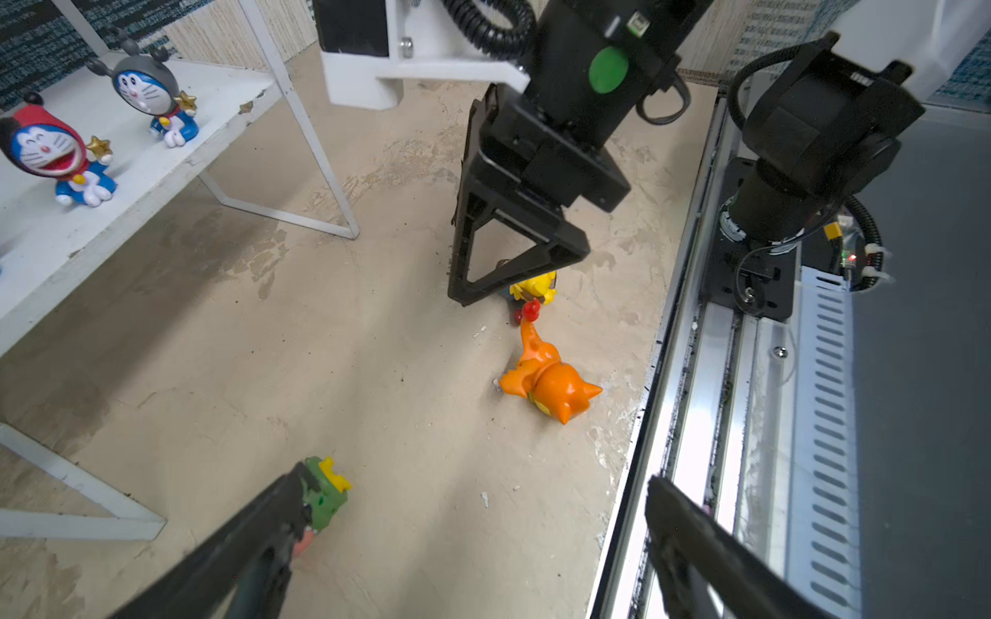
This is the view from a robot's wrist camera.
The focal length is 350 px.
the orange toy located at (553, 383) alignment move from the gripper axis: Right: 6 cm; down: 8 cm.
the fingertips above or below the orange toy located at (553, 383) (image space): Below.
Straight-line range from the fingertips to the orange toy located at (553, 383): 17 cm.
